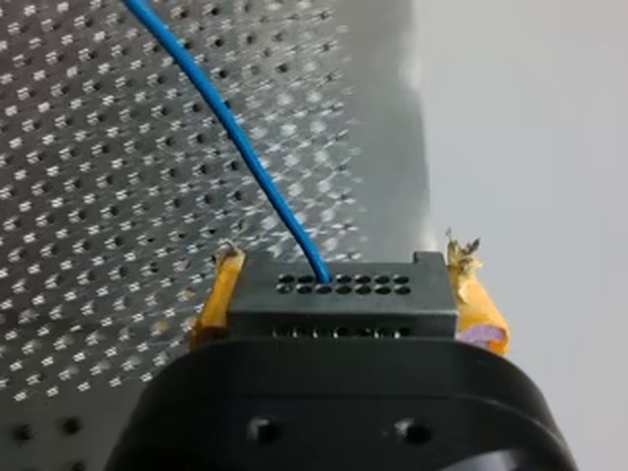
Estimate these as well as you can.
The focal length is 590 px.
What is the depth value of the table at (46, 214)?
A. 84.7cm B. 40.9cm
B
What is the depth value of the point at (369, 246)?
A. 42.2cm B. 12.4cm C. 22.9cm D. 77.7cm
A
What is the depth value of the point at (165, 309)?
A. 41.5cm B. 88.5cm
A
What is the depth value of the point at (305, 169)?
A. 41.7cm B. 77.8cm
A
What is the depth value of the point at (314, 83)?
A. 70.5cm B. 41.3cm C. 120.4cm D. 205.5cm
B
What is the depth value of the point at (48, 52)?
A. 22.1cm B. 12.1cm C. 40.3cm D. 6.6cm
C
